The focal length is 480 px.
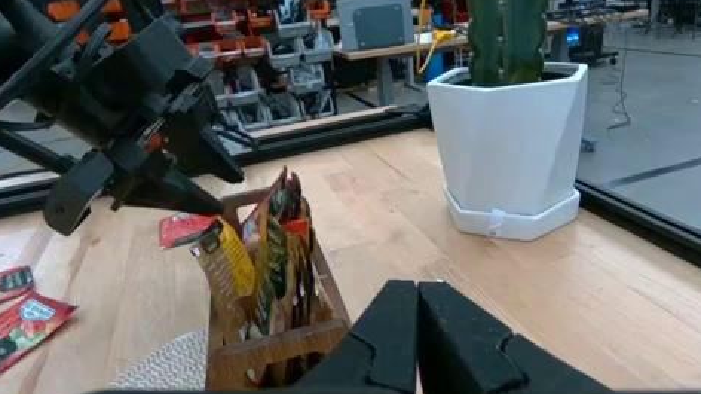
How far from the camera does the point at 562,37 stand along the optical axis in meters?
2.939

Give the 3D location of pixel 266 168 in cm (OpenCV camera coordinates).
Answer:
(-12.1, -4.0, 70.2)

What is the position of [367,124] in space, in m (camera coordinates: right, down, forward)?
(0.029, -0.119, 0.798)

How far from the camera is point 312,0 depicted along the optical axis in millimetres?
2203

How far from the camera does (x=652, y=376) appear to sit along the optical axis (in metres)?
0.278

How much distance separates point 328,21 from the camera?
2291mm

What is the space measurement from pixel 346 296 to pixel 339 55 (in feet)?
6.389

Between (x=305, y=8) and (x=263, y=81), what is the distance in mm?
382

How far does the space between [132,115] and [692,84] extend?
4882 millimetres

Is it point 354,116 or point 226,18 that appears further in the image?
point 226,18

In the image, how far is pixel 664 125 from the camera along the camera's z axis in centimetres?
322.0

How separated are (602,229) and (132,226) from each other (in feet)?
1.659

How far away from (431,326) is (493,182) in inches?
14.35

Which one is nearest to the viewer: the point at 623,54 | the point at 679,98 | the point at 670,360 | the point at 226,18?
the point at 670,360

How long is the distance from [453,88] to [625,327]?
8.98 inches

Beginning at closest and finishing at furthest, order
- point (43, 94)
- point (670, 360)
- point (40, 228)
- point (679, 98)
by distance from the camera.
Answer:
point (670, 360)
point (43, 94)
point (40, 228)
point (679, 98)

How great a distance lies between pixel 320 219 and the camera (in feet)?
1.740

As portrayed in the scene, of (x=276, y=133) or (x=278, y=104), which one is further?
(x=278, y=104)

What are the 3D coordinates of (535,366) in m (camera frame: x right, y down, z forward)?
(0.025, 0.023, 0.063)

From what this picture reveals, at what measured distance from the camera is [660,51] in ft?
16.853

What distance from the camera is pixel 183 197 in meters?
0.362

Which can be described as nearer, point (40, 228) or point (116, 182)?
point (116, 182)

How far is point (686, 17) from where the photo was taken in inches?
175.77
